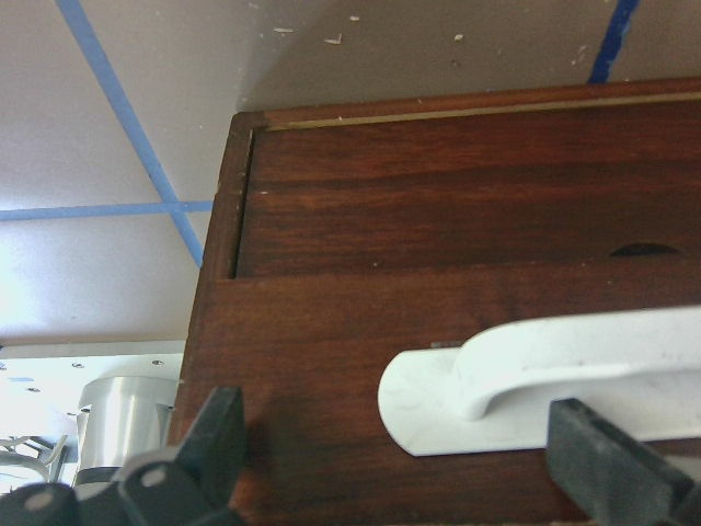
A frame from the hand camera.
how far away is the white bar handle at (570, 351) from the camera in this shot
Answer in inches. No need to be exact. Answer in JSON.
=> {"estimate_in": 5}
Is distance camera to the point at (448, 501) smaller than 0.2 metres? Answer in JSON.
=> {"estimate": true}
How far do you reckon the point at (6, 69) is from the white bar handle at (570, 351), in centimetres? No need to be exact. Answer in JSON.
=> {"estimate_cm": 27}
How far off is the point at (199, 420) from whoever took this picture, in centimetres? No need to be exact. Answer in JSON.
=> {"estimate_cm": 12}
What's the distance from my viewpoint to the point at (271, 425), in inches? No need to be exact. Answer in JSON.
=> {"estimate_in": 6}
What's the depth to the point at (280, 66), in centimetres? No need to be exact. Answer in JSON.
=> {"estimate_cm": 24}
